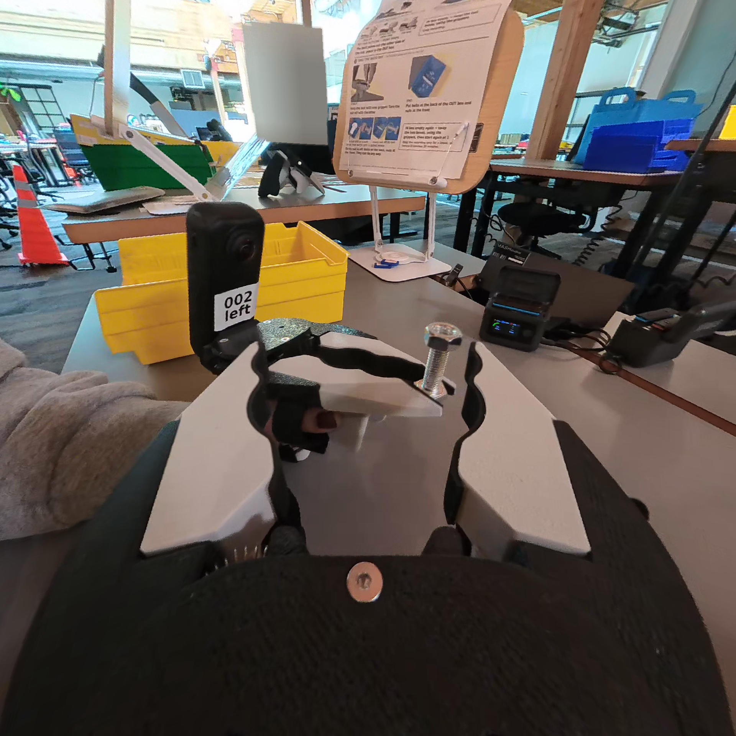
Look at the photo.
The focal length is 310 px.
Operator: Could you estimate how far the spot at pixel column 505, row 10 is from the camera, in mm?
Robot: 435 millimetres
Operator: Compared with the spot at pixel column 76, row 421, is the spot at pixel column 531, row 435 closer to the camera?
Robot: yes
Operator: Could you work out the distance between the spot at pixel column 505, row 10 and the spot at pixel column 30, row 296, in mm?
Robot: 3034 millimetres
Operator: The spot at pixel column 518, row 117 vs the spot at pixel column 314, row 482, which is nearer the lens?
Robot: the spot at pixel column 314, row 482
